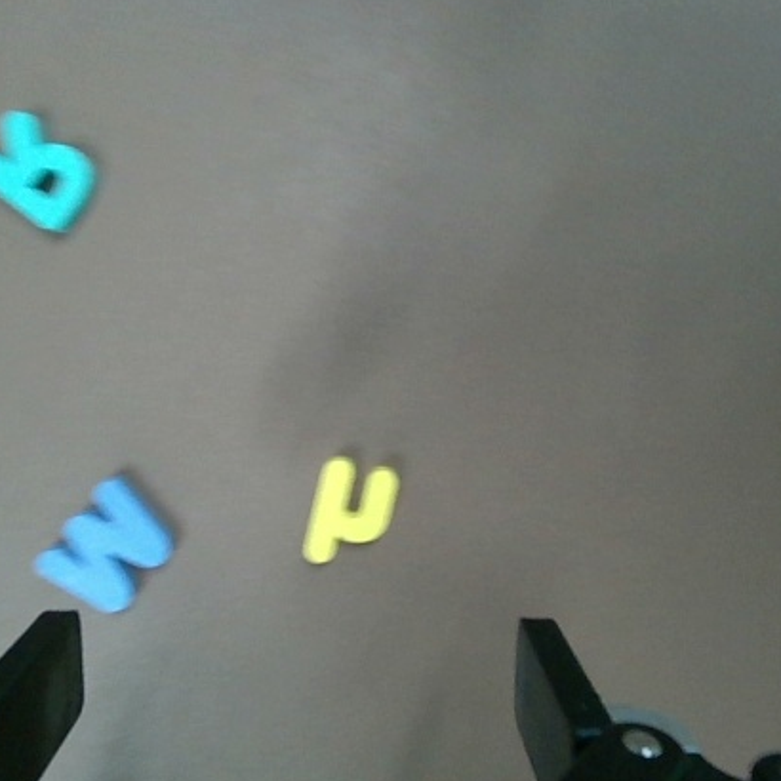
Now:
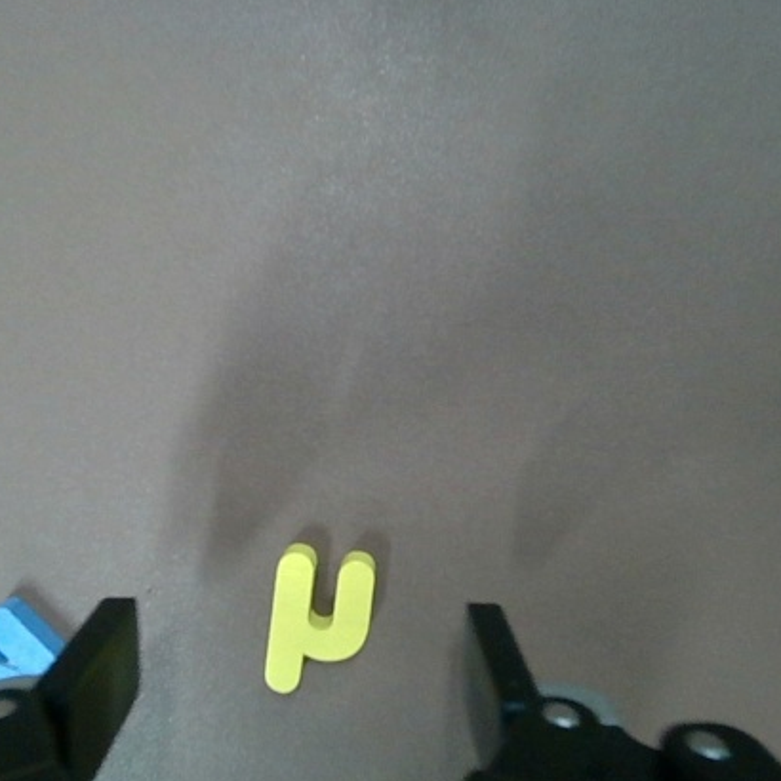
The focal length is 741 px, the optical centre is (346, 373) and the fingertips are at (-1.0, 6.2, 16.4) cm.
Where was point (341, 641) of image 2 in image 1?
[366, 528]
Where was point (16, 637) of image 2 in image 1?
[119, 506]
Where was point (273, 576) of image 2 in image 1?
[316, 478]
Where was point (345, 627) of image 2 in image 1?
[370, 519]
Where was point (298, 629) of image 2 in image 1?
[332, 518]
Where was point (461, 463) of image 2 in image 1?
[468, 409]
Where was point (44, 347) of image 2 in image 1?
[166, 289]
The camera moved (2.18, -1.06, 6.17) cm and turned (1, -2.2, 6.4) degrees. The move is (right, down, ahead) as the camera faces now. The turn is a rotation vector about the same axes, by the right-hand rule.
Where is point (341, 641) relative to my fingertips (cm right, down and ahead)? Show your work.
In image 1: (366, 528)
Lens distortion: small
With the camera's turn undone = (366, 528) rotated by (-1, 2.2, -6.4) degrees = (413, 537)
Shift in y = 537 - 641 = -104 px
Pixels from centre = 537 - 373 = 164 px
Depth = (focal length × move down - pixels from centre × move ahead) / shift = (741 × (-1.06) - 164 × 6.17) / (-104) = (-785.46 - 1011.88) / (-104) = -1797.34 / (-104) = 17.3 cm
Right of the camera = (x - centre x) × depth / focal length = (341 - 346) × 17.3 / 741 = -0.1 cm
Down from the camera = (y - centre y) × depth / focal length = (641 - 373) × 17.3 / 741 = 6.3 cm
Offset = (right, down, depth) - fingertips = (-0.1, 6.3, 17.3) - (-1.0, 6.2, 16.4) = (0.9, 0.1, 0.9) cm
Between the fingers? maybe
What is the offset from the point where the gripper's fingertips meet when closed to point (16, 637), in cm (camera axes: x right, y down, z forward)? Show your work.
In image 1: (119, 506)
Lens distortion: small
With the camera's turn undone = (119, 506) rotated by (-1, 2.2, -6.4) degrees = (166, 541)
Shift in x = 166 - 16 = 150 px
Pixels from centre = 166 - 346 = -180 px
Depth = (focal length × move right - pixels from centre × move ahead) / shift = (741 × 2.18 - (-180) × 6.17) / 150 = (1615.38 - (-1110.6)) / 150 = 2725.98 / 150 = 18.2 cm
Right of the camera = (x - centre x) × depth / focal length = (16 - 346) × 18.2 / 741 = -8.1 cm
Down from the camera = (y - centre y) × depth / focal length = (637 - 373) × 18.2 / 741 = 6.5 cm
Offset = (right, down, depth) - fingertips = (-8.1, 6.5, 18.2) - (-1.0, 6.2, 16.4) = (-7.1, 0.3, 1.8) cm
Between the fingers? no
